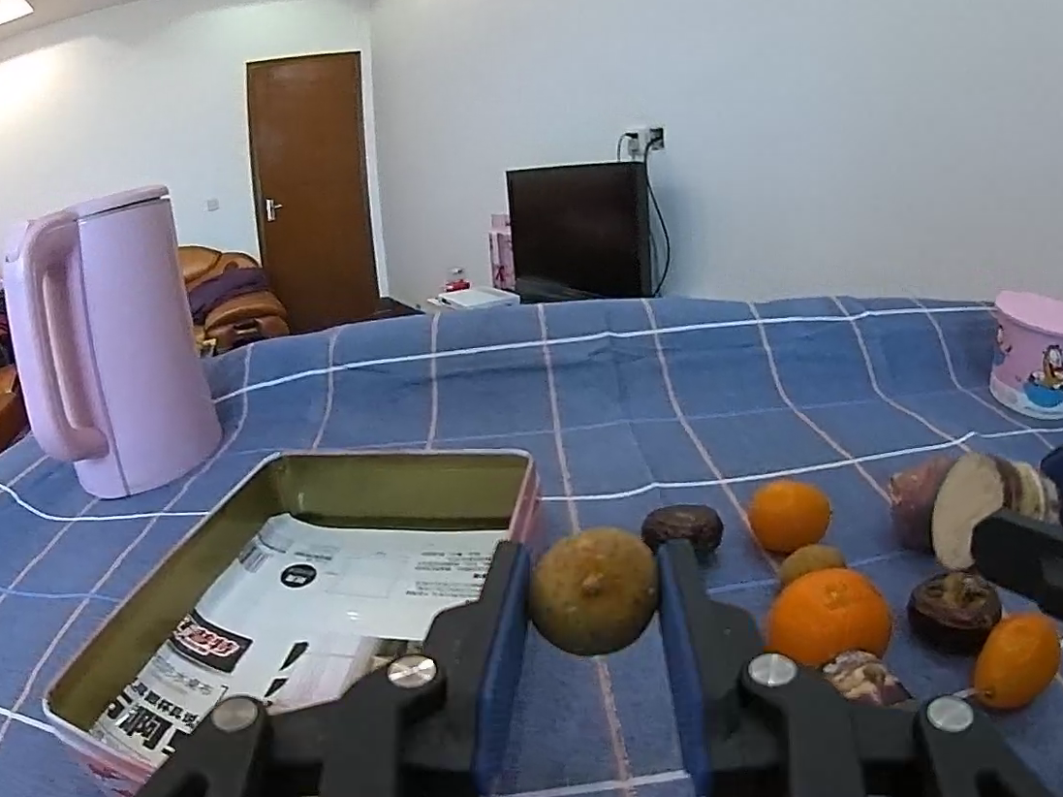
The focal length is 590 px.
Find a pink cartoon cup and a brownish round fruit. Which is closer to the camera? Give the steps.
Pink cartoon cup: at (1047, 338), depth ~ 36.5 cm
Brownish round fruit: at (595, 584), depth ~ 10.6 cm
Depths: 10.6 < 36.5
Answer: brownish round fruit
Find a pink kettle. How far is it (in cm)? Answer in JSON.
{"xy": [115, 391], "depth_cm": 31.4}
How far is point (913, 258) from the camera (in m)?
1.147
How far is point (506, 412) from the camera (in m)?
0.429
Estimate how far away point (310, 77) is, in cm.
344.2
